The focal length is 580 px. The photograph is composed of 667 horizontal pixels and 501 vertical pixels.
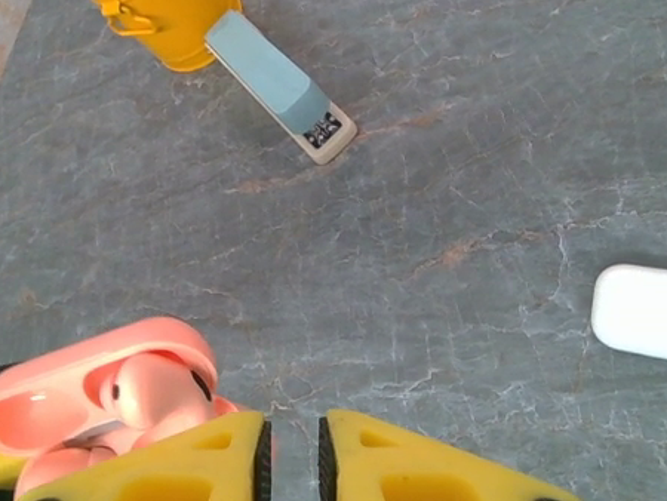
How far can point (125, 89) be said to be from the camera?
0.533 m

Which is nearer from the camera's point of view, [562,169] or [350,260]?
[562,169]

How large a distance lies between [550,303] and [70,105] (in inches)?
18.85

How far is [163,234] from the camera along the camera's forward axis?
0.462m

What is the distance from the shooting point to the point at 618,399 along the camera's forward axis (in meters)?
0.312

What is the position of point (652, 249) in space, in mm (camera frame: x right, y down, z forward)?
(172, -1, 325)

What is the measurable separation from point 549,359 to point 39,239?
0.441 m

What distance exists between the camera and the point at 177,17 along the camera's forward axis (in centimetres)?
44.2

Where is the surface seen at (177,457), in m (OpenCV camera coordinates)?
(-0.020, 0.026, 0.073)

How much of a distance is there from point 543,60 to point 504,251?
13.1 centimetres

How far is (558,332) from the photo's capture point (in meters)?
0.332

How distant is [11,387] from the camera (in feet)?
0.399

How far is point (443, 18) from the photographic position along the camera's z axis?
41.7 cm

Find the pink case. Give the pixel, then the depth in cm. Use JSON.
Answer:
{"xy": [65, 386], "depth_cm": 12.2}

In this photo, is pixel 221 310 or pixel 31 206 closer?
pixel 221 310

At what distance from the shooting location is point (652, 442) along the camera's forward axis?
11.88 inches

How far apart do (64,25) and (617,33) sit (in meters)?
0.542

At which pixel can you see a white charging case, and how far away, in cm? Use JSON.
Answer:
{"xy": [663, 312], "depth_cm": 29.8}

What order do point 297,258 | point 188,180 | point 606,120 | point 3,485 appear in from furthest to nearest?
1. point 188,180
2. point 297,258
3. point 606,120
4. point 3,485
